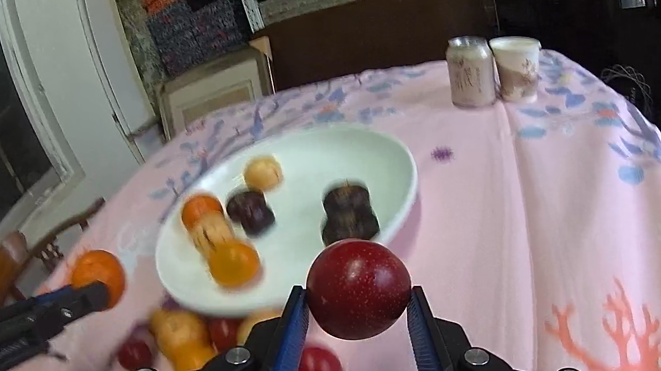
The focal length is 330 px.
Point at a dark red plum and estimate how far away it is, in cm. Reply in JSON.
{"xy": [358, 295], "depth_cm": 10.7}
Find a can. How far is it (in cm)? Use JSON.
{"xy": [471, 70], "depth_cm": 37.6}
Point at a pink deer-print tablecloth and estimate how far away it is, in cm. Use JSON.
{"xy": [594, 223], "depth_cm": 20.0}
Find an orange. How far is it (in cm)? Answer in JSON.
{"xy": [98, 275], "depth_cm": 16.9}
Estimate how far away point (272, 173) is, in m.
0.340
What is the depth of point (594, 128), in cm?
28.6
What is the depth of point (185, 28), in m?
1.203
